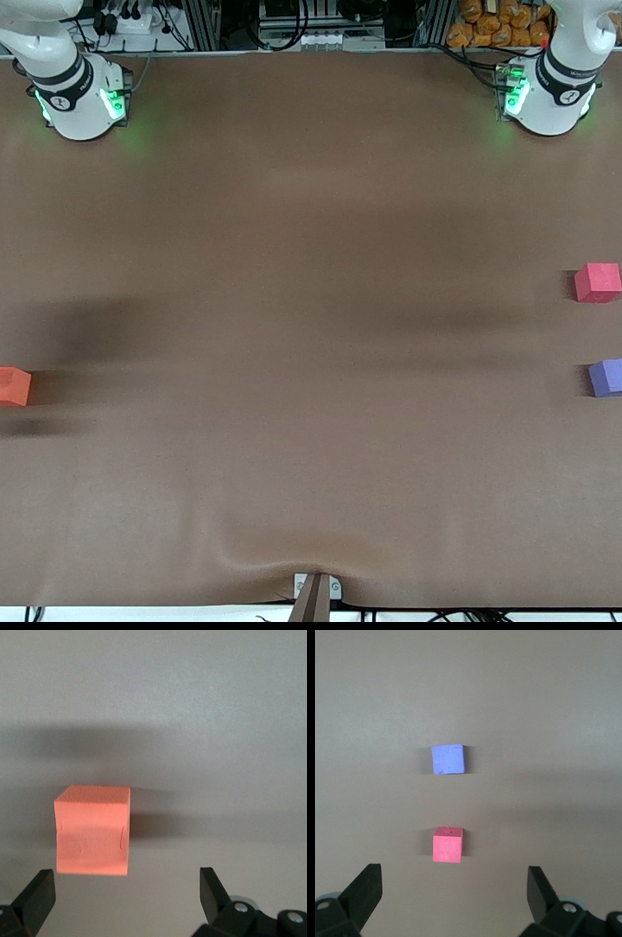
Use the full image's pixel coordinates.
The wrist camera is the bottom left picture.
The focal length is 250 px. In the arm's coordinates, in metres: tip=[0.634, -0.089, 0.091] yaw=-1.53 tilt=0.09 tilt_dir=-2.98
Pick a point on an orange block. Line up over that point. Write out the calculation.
Orange block: pixel (93, 830)
Going straight down, the gripper lands at: (130, 847)
Gap right in the image: about -0.028 m
Gap up in the image: about 0.016 m
Image right, in the arm's axes = (cos(yaw), sin(yaw)) = (cos(-1.53), sin(-1.53)) = (0.041, -0.999)
Image up, in the arm's axes = (-sin(yaw), cos(yaw)) = (0.999, 0.041)
Move = gap right * image right + gap up * image up = -0.028 * (0.041, -0.999) + 0.016 * (0.999, 0.041) = (0.015, 0.029) m
Target = tip + move = (0.634, -0.089) + (0.015, 0.029) = (0.649, -0.060) m
Distance to move = sqrt(0.015^2 + 0.029^2) = 0.033 m
Lined up to begin with (within 0.02 m)? 0.033 >= 0.02, so no
